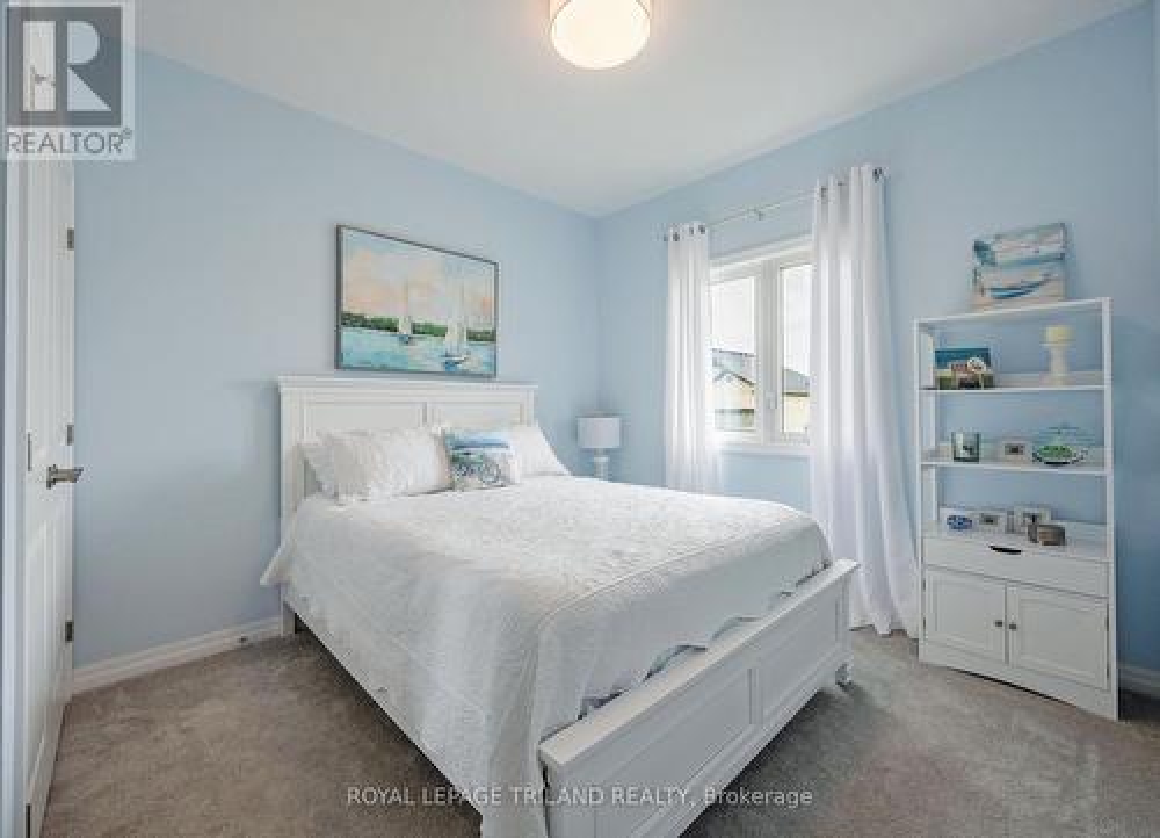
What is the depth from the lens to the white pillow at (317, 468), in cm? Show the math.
Edge pixels: (314, 440), (328, 496)
True size parallel to the image plane ≈ 29.3 cm
Size in pixels = sqrt((328 - 314)^2 + (496 - 440)^2) = 58 px
Focal length ≈ 500 px
Distance from the camera = focal length * true size / size in pixels = 500 * 29.3 / 58 = 252.6 cm
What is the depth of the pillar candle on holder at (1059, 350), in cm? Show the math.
Edge pixels: (1057, 324), (1057, 383)
True size parallel to the image plane ≈ 24.7 cm
Size in pixels = 383 - 324 = 59 px
Distance from the camera = focal length * true size / size in pixels = 500 * 24.7 / 59 = 209.3 cm
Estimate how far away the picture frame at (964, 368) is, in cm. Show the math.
Edge pixels: (933, 369), (993, 369)
True size parallel to the image plane ≈ 27.3 cm
Size in pixels = 993 - 933 = 60 px
Distance from the camera = focal length * true size / size in pixels = 500 * 27.3 / 60 = 227.5 cm
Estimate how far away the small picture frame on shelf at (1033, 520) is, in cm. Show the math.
Edge pixels: (1011, 519), (1051, 519)
True size parallel to the image plane ≈ 17.6 cm
Size in pixels = 1051 - 1011 = 40 px
Distance from the camera = focal length * true size / size in pixels = 500 * 17.6 / 40 = 220.0 cm
